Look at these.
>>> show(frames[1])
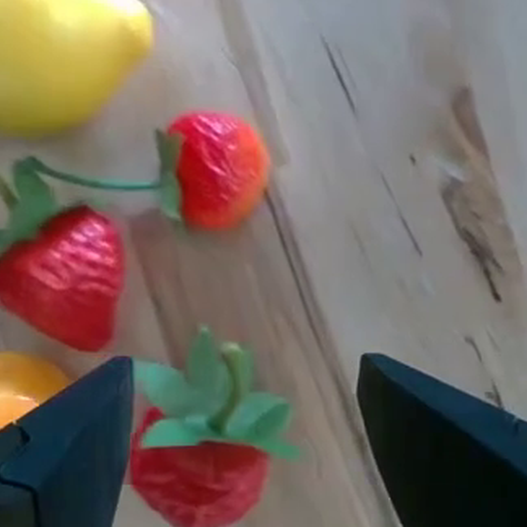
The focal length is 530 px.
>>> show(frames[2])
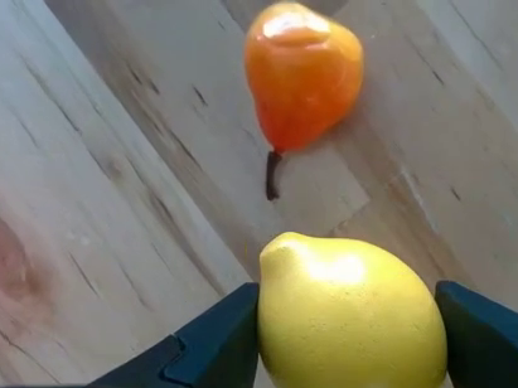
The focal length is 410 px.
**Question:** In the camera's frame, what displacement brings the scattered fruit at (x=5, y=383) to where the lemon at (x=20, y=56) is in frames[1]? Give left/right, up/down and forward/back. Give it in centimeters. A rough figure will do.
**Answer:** 1 centimeter to the right; 7 centimeters up; 1 centimeter back

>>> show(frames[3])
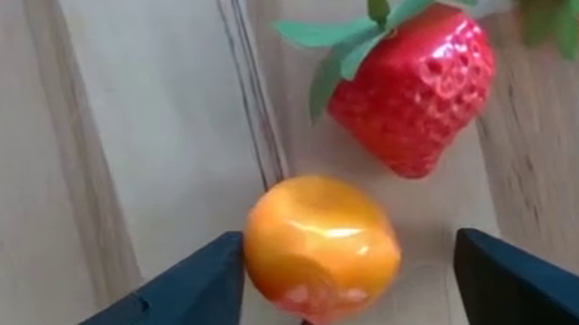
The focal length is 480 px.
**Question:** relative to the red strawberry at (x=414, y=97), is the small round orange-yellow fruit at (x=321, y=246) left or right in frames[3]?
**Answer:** left

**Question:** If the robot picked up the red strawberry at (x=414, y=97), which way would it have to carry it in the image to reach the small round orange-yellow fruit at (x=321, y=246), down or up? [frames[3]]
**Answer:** down

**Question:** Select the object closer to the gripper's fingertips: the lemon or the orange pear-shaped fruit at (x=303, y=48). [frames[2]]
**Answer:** the lemon

